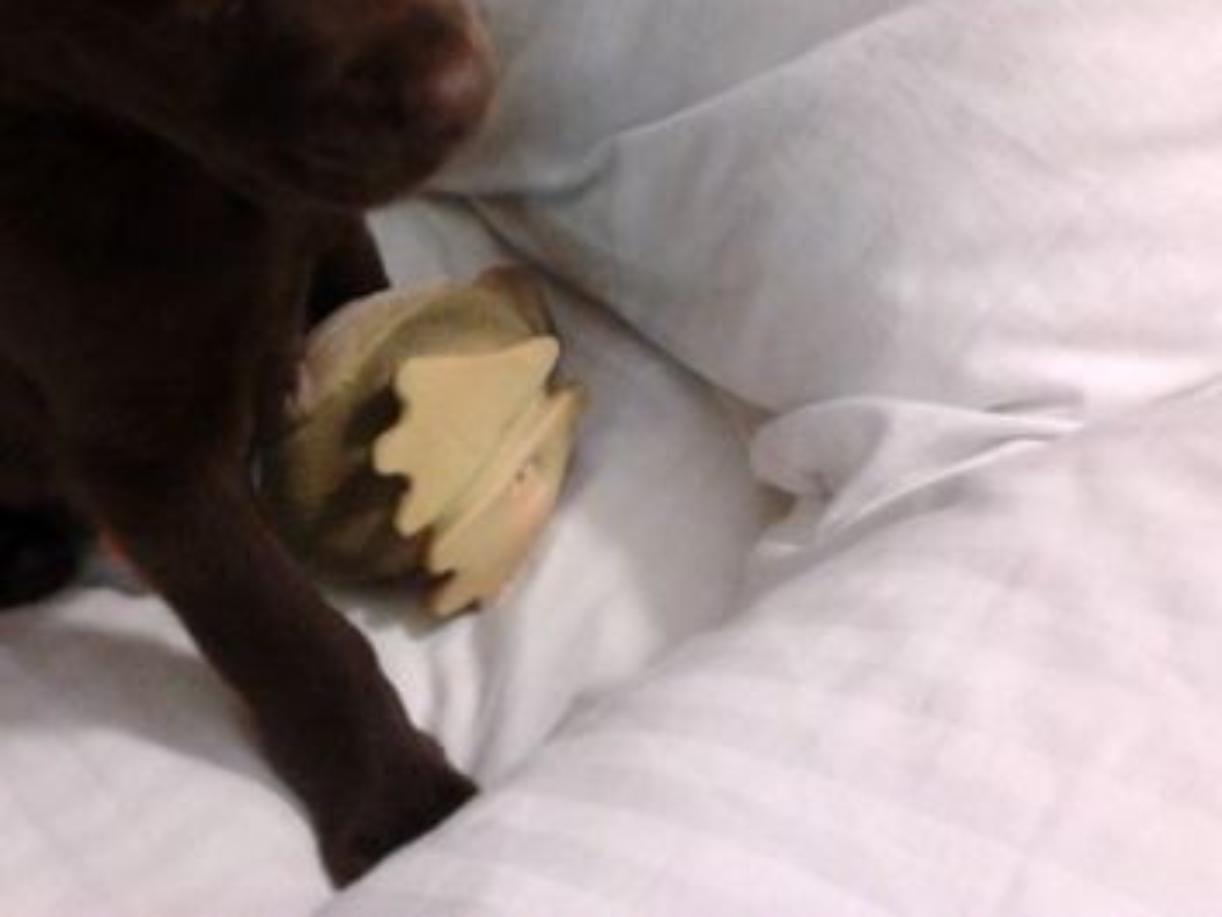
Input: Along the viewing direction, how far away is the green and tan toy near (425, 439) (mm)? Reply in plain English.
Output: The z-distance from the camera to the green and tan toy near (425, 439) is 535 millimeters.
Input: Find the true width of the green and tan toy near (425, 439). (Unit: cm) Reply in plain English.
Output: The span of the green and tan toy near (425, 439) from edge to edge is 7.0 centimeters.
